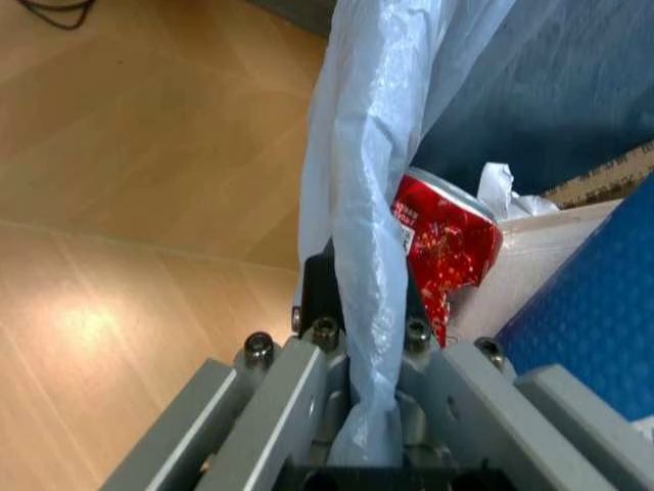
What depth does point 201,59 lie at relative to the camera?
89.5cm

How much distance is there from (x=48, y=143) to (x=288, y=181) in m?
0.549

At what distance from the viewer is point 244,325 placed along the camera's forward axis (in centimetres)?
80.4

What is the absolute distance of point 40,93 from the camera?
751mm

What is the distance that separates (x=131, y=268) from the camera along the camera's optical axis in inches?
29.38

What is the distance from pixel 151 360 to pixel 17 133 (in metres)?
0.473

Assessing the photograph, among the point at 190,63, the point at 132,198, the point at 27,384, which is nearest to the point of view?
the point at 27,384

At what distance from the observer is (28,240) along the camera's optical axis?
69.1 centimetres

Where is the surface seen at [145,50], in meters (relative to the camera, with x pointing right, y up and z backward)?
(-0.463, 0.376, -0.849)

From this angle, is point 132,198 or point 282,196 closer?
point 132,198

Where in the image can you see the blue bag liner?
[372,257]

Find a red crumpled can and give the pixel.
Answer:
[445, 240]

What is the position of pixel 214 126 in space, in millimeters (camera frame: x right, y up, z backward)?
(-293, 236, -873)

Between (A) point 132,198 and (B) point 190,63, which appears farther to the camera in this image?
(B) point 190,63

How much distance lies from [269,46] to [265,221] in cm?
40.1

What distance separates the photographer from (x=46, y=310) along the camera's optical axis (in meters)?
0.678

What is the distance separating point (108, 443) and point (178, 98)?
618mm

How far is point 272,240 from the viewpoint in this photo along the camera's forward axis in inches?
34.01

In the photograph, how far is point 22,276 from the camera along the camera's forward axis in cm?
67.7
